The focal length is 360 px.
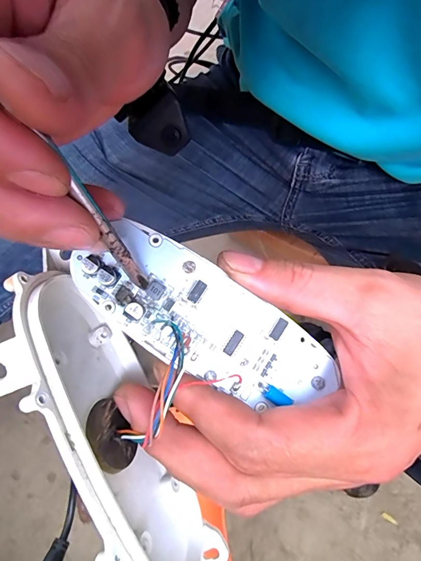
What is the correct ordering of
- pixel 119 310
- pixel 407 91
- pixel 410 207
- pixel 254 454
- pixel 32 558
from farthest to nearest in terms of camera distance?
pixel 32 558 → pixel 410 207 → pixel 407 91 → pixel 119 310 → pixel 254 454

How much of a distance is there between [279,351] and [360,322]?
0.104 feet

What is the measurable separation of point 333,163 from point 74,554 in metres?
0.668

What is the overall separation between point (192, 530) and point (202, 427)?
58 mm

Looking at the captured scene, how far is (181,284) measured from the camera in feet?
0.452

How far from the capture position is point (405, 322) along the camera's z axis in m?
0.129

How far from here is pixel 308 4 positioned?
0.208 meters

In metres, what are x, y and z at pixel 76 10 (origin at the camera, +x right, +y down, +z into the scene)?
(-0.037, -0.076, 0.100)

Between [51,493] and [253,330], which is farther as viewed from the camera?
[51,493]

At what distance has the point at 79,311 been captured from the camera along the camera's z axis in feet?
0.480

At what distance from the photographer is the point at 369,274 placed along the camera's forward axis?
0.446ft

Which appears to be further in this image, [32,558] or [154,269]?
[32,558]

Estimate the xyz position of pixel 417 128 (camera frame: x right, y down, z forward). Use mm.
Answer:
(138, -102, 239)

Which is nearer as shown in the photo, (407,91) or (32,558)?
(407,91)

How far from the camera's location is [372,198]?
1.121 feet

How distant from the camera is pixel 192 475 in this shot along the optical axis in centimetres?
12.2

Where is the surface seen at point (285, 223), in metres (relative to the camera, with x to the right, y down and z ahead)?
(0.084, -0.064, 0.403)

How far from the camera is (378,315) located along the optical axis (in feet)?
0.426

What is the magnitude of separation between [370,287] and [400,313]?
14 mm

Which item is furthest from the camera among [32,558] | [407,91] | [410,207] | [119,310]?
[32,558]

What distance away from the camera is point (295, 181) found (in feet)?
1.105

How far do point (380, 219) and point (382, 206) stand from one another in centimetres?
1.4
